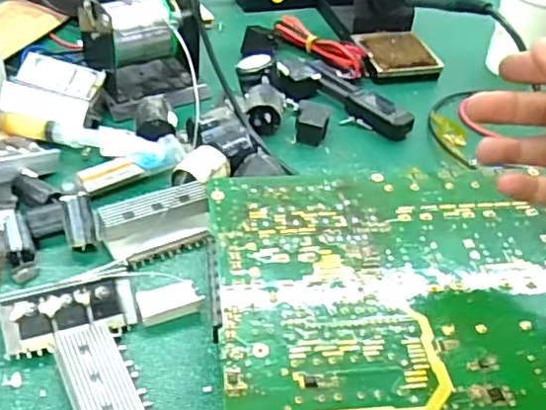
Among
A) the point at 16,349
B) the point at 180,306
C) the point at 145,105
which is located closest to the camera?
the point at 16,349

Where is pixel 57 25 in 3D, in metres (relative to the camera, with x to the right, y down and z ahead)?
(-0.205, -0.171, 0.593)

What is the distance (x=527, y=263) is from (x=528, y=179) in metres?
0.063

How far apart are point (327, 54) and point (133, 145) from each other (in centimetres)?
22.6

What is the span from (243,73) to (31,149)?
18.5 cm

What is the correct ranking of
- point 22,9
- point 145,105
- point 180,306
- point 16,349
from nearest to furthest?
1. point 16,349
2. point 180,306
3. point 145,105
4. point 22,9

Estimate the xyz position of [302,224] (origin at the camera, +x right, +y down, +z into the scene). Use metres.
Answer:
(0.018, 0.012, 0.381)

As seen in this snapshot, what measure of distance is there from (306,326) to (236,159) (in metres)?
0.164

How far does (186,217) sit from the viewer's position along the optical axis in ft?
1.322

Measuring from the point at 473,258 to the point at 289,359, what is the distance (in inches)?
5.24

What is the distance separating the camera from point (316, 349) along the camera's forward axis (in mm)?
309

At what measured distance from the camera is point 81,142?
0.456 m

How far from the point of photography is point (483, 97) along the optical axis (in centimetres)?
33.9

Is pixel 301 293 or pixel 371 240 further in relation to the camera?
pixel 371 240

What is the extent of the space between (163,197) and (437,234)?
0.173 metres

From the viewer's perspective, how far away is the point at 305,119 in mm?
503

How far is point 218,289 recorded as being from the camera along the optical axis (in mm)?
336

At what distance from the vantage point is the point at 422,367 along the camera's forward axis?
0.998ft

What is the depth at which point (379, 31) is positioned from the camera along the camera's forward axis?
0.638 metres

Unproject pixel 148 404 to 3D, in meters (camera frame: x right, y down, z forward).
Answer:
(-0.064, 0.102, 0.316)

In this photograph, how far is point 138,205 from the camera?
0.392 metres

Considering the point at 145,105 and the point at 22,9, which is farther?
the point at 22,9

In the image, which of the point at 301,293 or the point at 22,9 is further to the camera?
the point at 22,9
